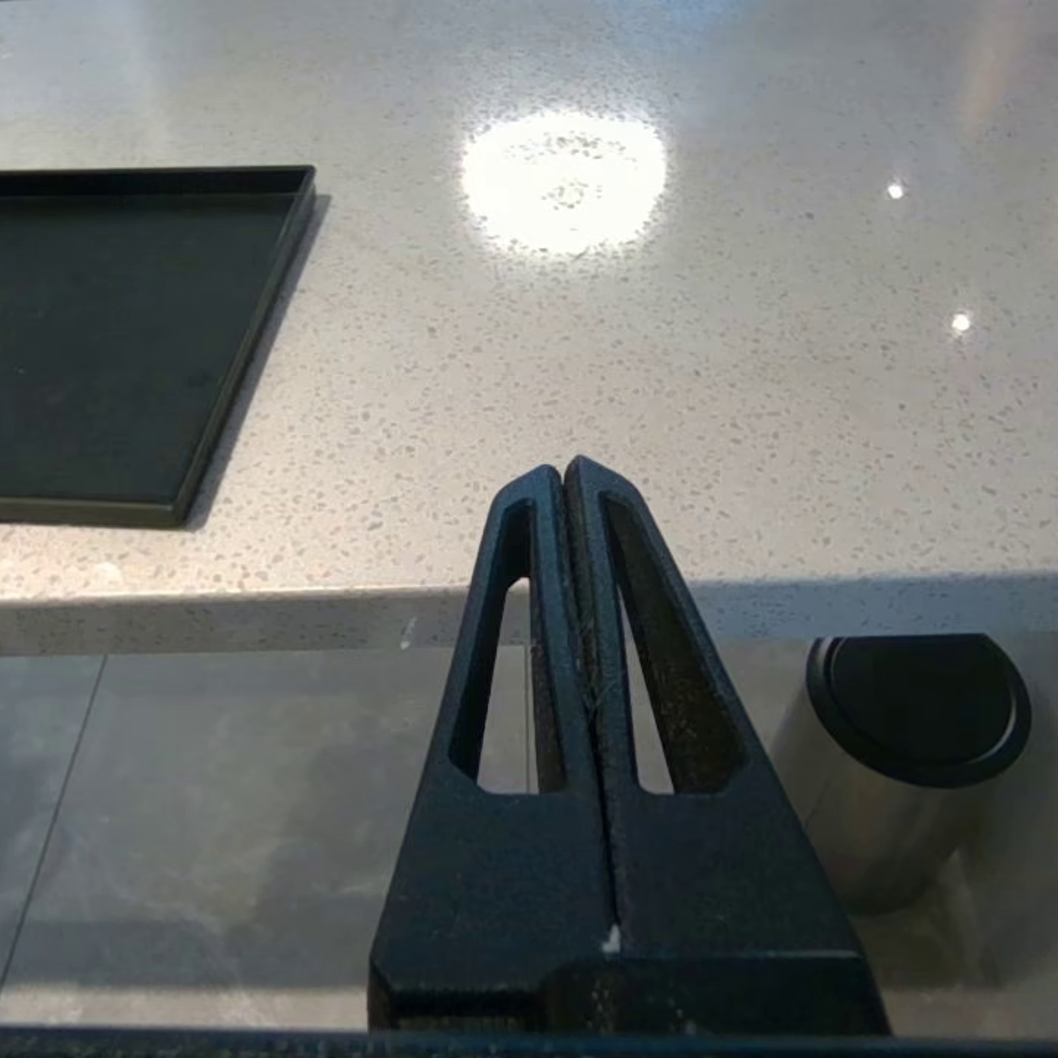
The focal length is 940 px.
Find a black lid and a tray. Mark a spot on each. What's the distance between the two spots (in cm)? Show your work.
Black lid: at (919, 695), depth ≈ 81.1 cm
Tray: at (90, 281), depth ≈ 44.3 cm
Difference across the image ≈ 61.9 cm
Depth difference = 81.1 - 44.3 = 36.8 cm
Distance = √(difference across the image² + depth difference²) = √(61.9² + 36.8²) = 72.0 cm
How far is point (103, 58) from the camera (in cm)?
61.3
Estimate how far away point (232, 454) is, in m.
0.367
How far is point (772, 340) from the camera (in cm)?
39.4
